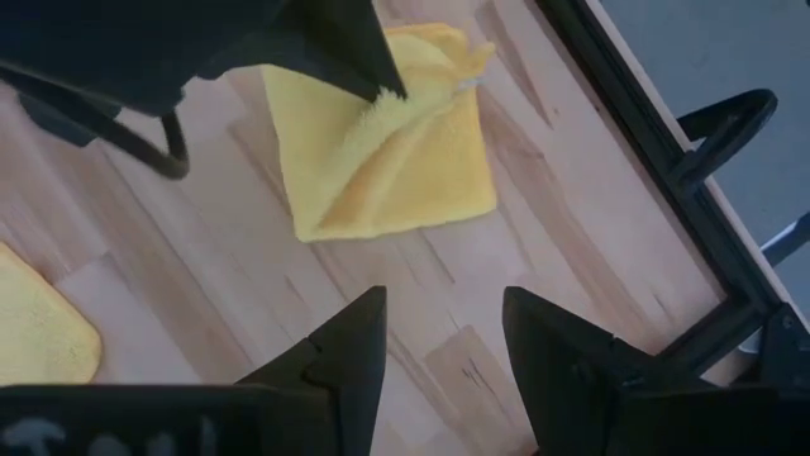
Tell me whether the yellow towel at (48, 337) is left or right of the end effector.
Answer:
Left.
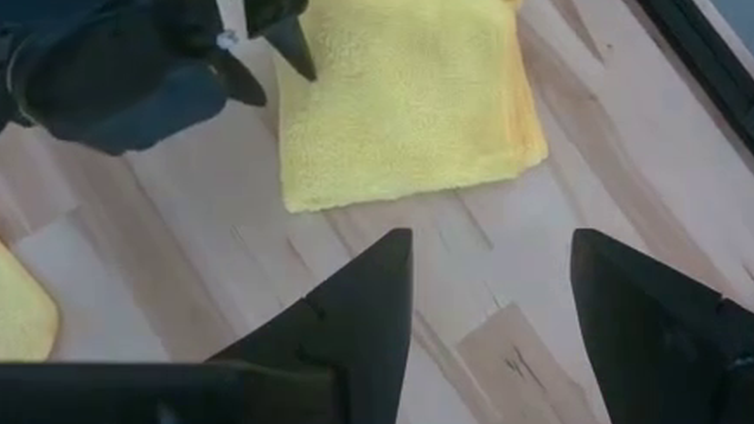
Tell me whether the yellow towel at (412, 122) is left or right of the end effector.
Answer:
Left.
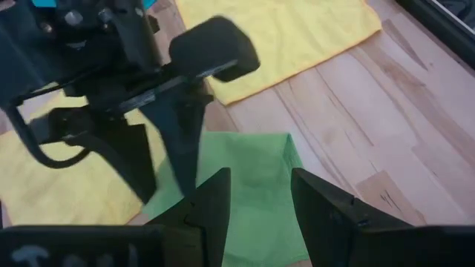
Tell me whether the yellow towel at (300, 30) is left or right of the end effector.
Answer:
Right.
